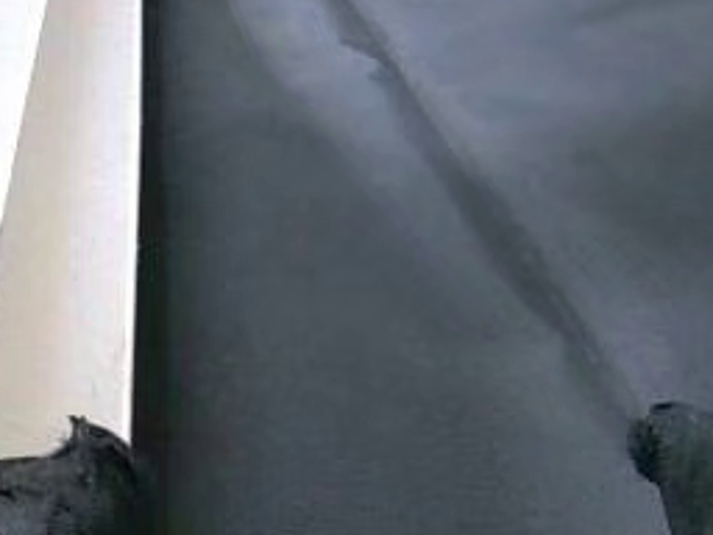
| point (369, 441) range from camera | 236mm |
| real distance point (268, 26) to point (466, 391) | 207mm |
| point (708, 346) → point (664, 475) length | 137mm |
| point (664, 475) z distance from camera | 105mm |
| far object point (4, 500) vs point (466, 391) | point (466, 391) |
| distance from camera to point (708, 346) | 234mm |
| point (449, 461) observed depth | 226mm |
